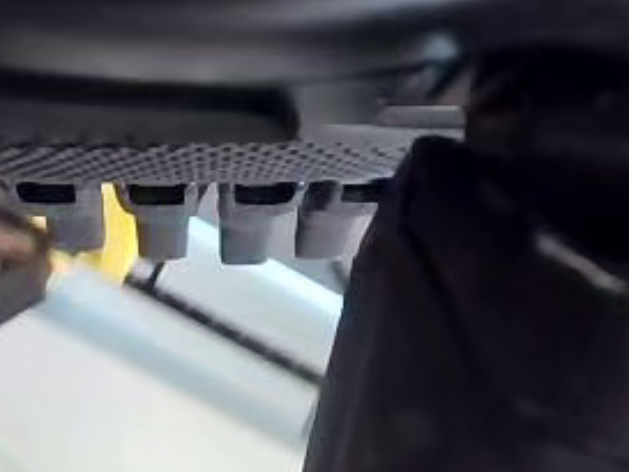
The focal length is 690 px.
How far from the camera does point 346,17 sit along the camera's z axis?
5.0 centimetres

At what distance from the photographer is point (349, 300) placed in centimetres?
6.5

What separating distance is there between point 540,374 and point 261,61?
0.030 meters

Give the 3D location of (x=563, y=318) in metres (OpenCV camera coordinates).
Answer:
(0.017, 0.006, 0.049)

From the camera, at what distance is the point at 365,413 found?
0.193 ft

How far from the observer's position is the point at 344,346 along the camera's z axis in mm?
64

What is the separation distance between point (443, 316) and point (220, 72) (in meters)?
0.025

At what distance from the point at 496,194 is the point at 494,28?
12 millimetres

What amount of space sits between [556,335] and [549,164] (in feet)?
0.042

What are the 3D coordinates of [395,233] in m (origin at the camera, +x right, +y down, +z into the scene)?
(0.007, 0.000, 0.060)

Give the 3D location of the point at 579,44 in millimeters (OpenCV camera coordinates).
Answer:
(19, -14, 55)

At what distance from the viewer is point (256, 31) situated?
50 mm

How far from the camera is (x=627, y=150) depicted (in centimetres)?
5.4

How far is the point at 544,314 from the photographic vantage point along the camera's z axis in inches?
1.96

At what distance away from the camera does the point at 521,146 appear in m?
0.055

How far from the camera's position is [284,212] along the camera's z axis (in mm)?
128
